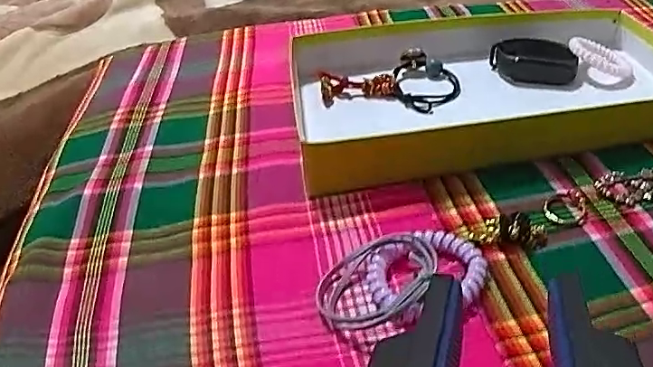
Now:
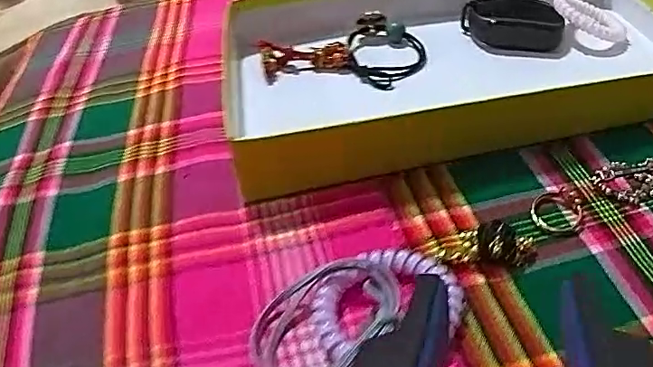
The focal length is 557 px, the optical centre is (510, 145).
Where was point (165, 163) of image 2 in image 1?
[239, 165]
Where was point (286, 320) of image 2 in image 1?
[344, 282]
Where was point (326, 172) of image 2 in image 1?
[379, 173]
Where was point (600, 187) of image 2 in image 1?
[602, 191]
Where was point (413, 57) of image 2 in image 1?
[449, 88]
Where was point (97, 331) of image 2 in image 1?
[182, 289]
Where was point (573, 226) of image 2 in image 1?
[578, 220]
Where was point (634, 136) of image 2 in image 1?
[633, 153]
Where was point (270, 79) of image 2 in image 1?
[328, 103]
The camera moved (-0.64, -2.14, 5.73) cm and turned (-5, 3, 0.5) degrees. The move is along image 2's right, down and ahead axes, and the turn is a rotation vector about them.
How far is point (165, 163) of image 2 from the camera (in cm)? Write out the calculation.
In image 1: (239, 165)
Lens distortion: too large to triangulate
Depth by eye ≈ 23.4 cm
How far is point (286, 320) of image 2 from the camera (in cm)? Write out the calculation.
In image 1: (344, 282)
Lens distortion: too large to triangulate
Depth by eye ≈ 17.7 cm
